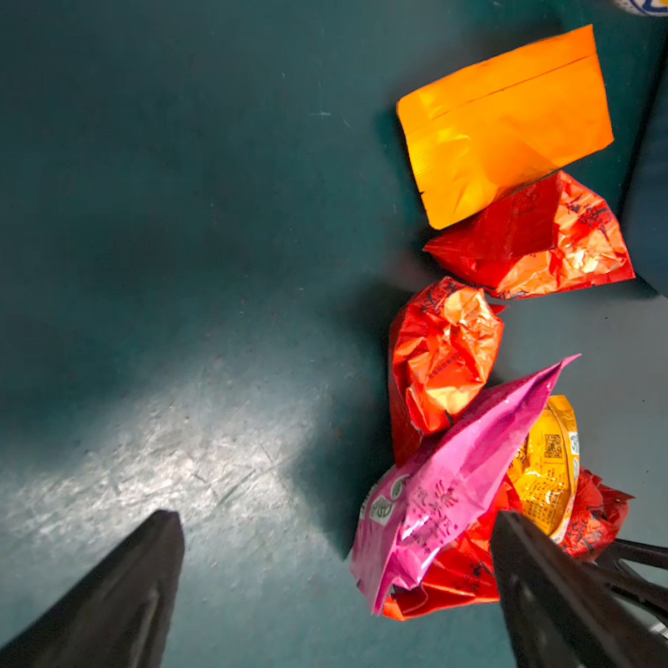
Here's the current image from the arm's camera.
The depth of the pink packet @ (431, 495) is 15.0 cm.
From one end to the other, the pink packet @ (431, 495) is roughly 12.2 cm.
